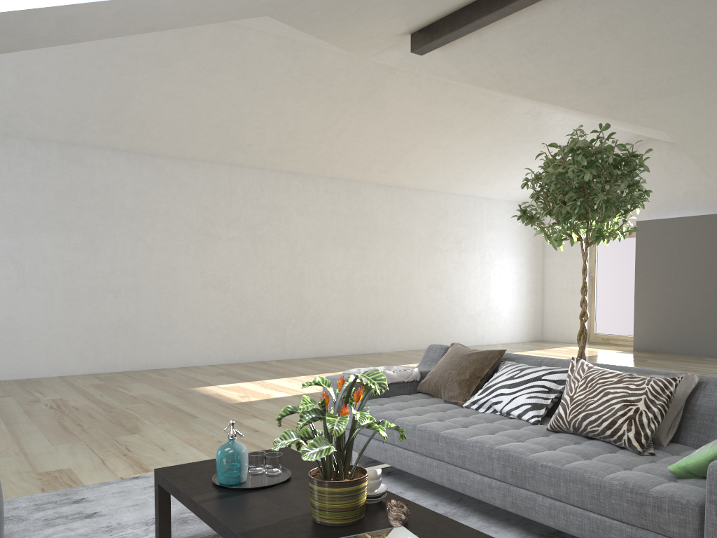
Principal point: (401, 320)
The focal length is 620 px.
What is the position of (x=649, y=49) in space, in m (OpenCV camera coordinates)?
(2.24, -2.45, 5.61)

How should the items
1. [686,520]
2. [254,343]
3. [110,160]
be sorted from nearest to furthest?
[686,520] → [110,160] → [254,343]

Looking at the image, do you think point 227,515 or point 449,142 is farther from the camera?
point 449,142

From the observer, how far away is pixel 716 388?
2679mm

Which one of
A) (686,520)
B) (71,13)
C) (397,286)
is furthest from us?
(397,286)

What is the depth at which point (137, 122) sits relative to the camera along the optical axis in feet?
24.0

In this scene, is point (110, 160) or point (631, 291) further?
point (631, 291)

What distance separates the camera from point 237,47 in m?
6.50

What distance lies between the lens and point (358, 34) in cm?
549

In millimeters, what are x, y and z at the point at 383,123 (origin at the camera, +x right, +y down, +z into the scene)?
(-248, -2688, 8487)

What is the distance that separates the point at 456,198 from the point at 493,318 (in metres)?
2.41

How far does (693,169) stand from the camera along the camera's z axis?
10.2 metres

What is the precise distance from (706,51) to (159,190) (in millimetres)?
6398

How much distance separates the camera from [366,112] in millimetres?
8145

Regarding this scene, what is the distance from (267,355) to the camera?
358 inches

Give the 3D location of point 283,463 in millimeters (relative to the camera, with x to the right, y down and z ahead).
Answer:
(-497, 603, 2626)

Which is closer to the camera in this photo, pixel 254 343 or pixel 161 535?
pixel 161 535

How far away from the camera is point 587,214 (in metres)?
3.57

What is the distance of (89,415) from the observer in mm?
5169

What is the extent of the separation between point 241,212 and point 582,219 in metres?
6.23

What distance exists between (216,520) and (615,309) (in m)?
10.8

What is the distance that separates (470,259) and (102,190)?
6.28 meters

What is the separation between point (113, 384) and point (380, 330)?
14.8 feet
